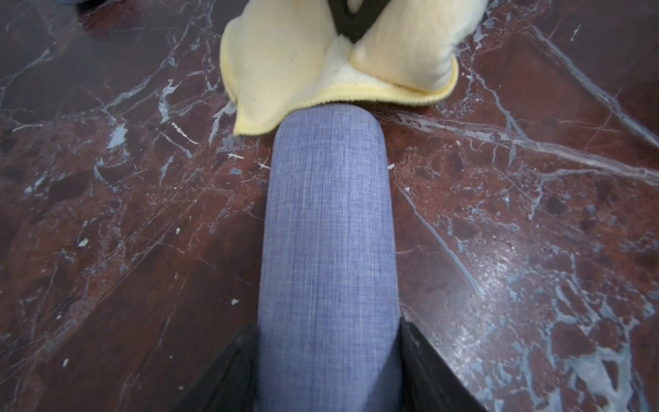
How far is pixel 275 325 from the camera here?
3.50 inches

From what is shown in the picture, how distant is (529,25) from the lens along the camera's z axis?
174mm

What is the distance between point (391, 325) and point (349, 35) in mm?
144

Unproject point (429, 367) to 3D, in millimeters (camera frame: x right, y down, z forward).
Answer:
(31, 47, 71)

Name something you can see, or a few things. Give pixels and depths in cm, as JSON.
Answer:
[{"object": "eyeglass case", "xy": [328, 249], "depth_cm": 9.3}, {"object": "pale yellow cloth", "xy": [285, 71], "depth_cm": 14.4}]

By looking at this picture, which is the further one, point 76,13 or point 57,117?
point 76,13

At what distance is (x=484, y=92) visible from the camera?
0.158m

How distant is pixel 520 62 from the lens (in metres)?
0.163

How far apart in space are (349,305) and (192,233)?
113 millimetres

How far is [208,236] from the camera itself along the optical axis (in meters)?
0.144

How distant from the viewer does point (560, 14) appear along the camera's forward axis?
0.174m

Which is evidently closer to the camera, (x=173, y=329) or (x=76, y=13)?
(x=173, y=329)

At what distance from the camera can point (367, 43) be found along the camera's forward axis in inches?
4.95

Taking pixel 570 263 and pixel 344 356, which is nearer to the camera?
pixel 344 356

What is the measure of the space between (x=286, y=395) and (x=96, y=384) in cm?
12.0

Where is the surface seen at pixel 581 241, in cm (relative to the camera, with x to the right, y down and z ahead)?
(13.2, 1.8, 12.0)

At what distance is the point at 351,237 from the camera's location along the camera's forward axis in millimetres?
95

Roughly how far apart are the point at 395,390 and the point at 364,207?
6.4 cm
